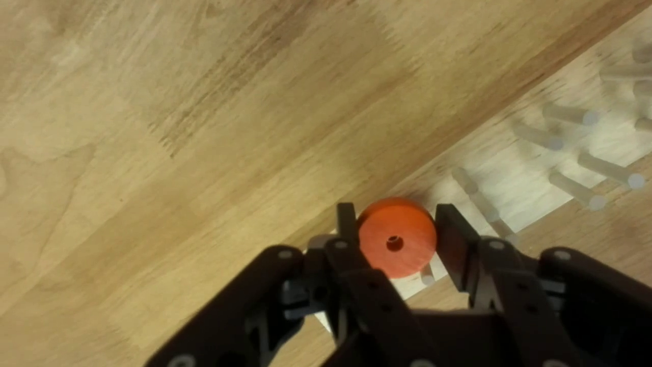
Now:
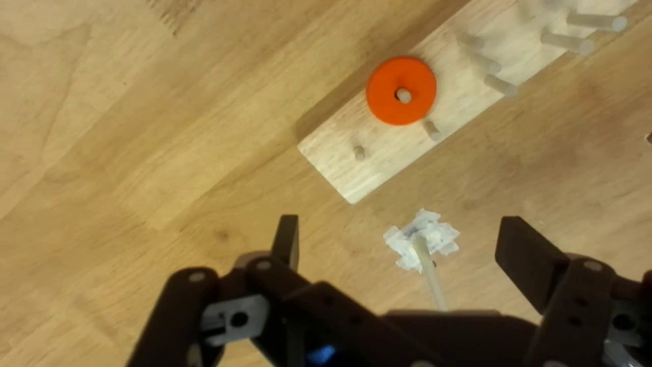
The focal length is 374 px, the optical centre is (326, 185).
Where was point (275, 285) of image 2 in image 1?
on the gripper
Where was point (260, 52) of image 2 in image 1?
[253, 176]
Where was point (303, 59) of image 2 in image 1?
[297, 185]
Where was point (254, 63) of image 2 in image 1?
[247, 186]
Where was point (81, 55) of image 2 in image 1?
[84, 173]
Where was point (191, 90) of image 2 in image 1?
[184, 210]
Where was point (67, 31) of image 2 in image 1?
[74, 151]
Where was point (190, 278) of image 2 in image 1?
on the gripper
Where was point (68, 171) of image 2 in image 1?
[60, 280]
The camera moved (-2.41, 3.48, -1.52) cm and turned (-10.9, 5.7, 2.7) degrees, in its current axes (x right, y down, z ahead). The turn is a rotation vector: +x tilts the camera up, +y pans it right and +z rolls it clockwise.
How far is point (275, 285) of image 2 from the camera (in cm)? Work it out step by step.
Match in image 1: it moves with the camera, so can't triangulate
Depth by eye ≈ 10.4 cm
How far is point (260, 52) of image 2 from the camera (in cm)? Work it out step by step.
Match in image 1: (253, 176)
Lens distortion: small
With the camera's turn undone = (253, 176) rotated by (10.9, -5.7, -2.7) degrees = (209, 107)
Shift in y = 107 - 52 = 55 px
Pixels from centre = 107 - 185 = -78 px
Depth = (focal length * move down - pixels from centre * move ahead) / shift = (374 * 3.48 - (-78) * (-1.52)) / 55 = (1301.52 - 118.56) / 55 = 1182.96 / 55 = 21.5 cm
